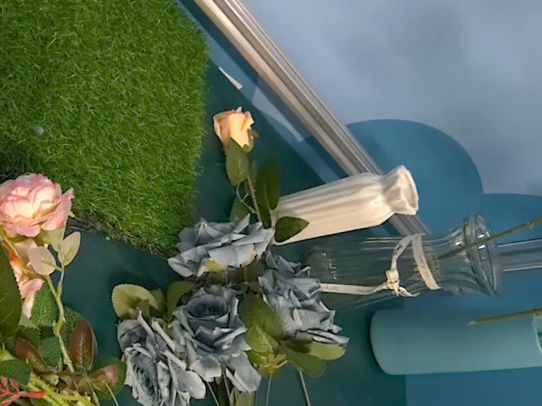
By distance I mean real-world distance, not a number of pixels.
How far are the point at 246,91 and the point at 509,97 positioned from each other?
12.53 inches

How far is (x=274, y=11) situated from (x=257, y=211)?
23.0cm

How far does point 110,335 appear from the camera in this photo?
38.8 cm

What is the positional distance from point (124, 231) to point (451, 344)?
533 mm

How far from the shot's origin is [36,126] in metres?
0.347

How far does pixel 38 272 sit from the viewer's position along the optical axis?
288 mm

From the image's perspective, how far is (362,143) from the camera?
763mm

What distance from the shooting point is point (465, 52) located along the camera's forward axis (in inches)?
24.57

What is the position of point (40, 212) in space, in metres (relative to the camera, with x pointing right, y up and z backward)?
(-0.157, -0.008, -0.285)

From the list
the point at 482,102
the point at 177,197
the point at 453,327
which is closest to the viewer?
the point at 177,197

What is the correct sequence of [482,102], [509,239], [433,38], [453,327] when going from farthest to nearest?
[509,239] → [453,327] → [482,102] → [433,38]

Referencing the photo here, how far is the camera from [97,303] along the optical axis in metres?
0.381

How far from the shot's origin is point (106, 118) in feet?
1.351

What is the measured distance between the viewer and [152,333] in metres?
0.372

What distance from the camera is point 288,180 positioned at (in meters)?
0.690

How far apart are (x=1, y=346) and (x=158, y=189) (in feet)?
0.752

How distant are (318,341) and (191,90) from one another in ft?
0.937

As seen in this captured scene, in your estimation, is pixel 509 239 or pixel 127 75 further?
pixel 509 239

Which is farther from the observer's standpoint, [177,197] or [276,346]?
[177,197]

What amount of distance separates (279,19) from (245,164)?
17.3 cm

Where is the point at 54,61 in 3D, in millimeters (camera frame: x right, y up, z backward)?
(-192, 120, -371)

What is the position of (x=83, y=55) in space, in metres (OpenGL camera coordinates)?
(-0.176, 0.132, -0.401)

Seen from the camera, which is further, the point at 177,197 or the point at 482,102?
the point at 482,102
